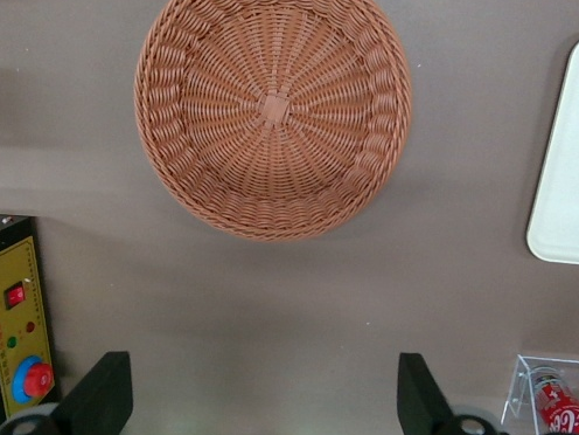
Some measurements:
Operator: distance from fingertips to the basket @ (273, 98) in centimeters? Format: JSON
Robot: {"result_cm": 39.8}
